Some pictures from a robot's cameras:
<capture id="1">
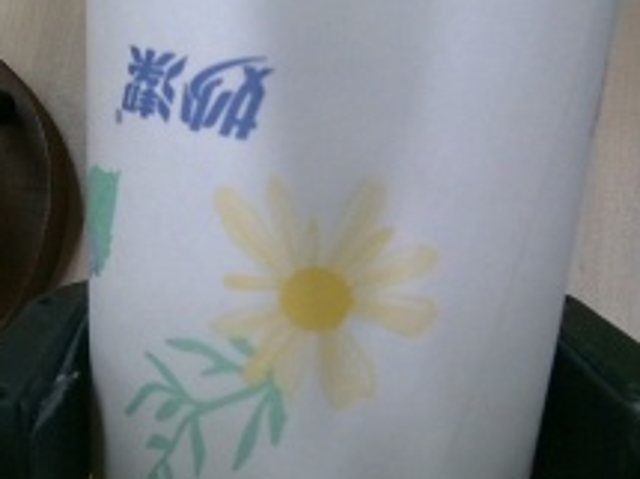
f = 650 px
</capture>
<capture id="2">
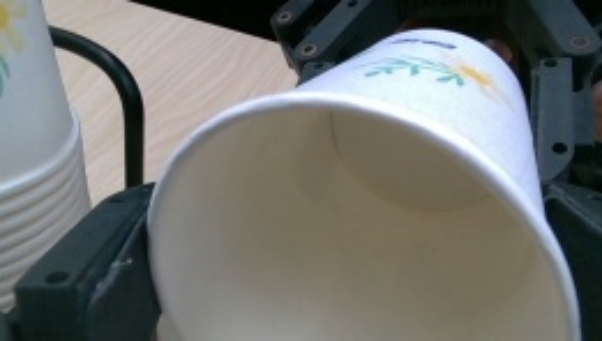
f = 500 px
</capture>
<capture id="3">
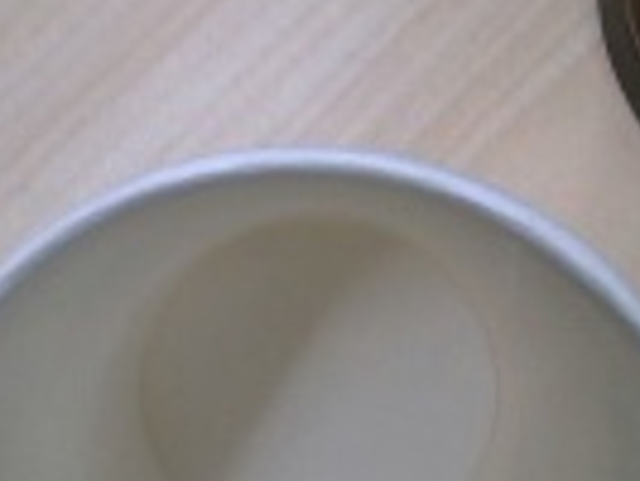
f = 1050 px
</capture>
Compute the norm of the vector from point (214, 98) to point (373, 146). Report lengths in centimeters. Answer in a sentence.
distance from point (214, 98) to point (373, 146) is roughly 3.0 cm
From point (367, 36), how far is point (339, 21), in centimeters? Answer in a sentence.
As the crow flies, point (367, 36) to point (339, 21) is 0.6 cm.
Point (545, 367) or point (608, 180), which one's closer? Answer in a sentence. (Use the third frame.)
Between point (608, 180) and point (545, 367), the one more in the foreground is point (545, 367).
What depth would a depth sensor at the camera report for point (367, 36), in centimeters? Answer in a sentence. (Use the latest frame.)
The depth of point (367, 36) is 19.9 cm.
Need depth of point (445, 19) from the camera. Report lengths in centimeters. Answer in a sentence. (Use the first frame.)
As far as I can tell, point (445, 19) is 4.7 cm from the camera.
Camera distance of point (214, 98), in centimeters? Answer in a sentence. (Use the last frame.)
Point (214, 98) sits 19.2 cm from the camera.
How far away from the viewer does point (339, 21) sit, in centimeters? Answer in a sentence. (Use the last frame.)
The camera is separated from point (339, 21) by 19.9 cm.
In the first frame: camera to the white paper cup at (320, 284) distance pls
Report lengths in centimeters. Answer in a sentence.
Seen from the camera, the white paper cup at (320, 284) lies at a depth of 5.0 cm.
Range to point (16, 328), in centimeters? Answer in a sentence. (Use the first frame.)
The camera depth at point (16, 328) is 7.2 cm.
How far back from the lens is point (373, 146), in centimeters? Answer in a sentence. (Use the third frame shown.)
From where the picture was taken, point (373, 146) is about 19.3 cm away.
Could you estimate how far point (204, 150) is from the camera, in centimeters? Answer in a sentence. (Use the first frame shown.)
Point (204, 150) lies at roughly 4.9 cm from the camera.
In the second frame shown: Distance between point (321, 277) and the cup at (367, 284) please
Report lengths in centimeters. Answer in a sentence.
Measured point to point, point (321, 277) and the cup at (367, 284) are 1.0 cm apart.
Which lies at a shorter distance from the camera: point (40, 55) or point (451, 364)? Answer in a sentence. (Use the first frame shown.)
For point (40, 55) versus point (451, 364), closer to the camera is point (451, 364).
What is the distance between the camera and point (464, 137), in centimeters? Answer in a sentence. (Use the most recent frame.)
Measured from the camera, point (464, 137) is 19.6 cm away.
